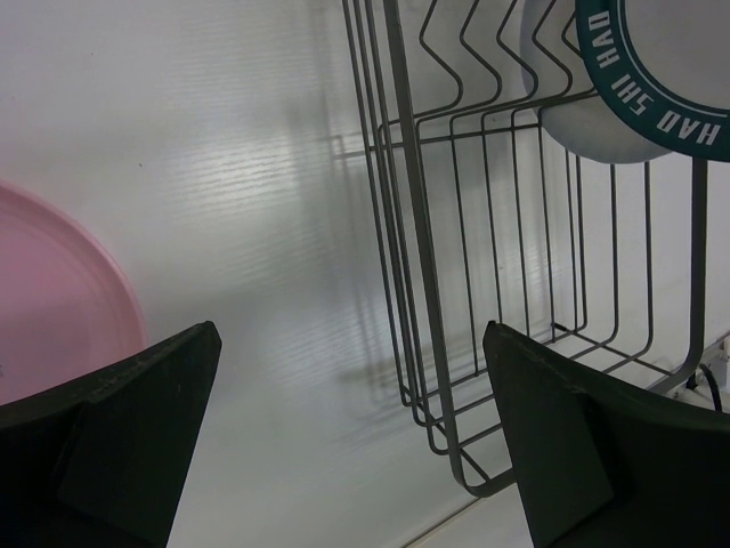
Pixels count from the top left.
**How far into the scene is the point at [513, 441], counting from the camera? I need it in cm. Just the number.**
11.9

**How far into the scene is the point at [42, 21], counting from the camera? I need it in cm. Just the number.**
22.7

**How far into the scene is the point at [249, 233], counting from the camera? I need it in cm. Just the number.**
29.0

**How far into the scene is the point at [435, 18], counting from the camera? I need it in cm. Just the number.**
33.0

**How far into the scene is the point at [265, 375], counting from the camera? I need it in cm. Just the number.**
30.9

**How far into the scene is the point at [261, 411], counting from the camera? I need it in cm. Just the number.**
31.2

